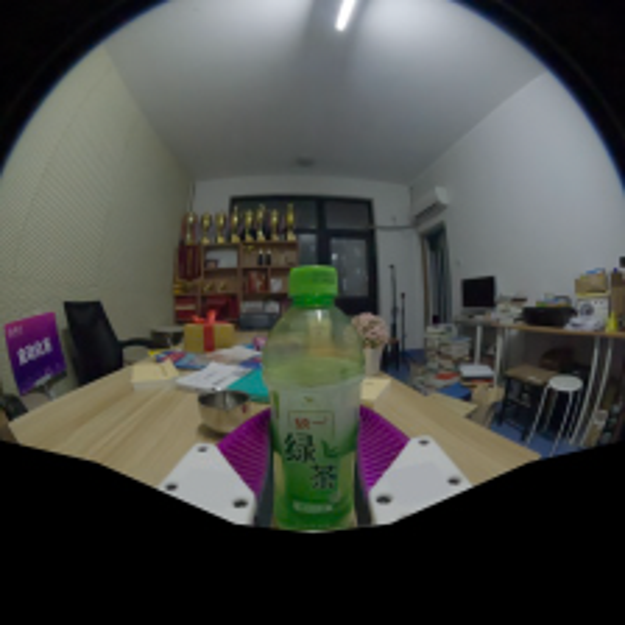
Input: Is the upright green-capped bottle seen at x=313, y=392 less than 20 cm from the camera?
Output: yes
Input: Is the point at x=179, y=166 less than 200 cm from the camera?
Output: no
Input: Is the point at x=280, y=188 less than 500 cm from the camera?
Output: yes
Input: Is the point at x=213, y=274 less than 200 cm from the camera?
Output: no
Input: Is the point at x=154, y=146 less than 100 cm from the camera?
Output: no
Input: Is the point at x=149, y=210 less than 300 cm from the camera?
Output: yes
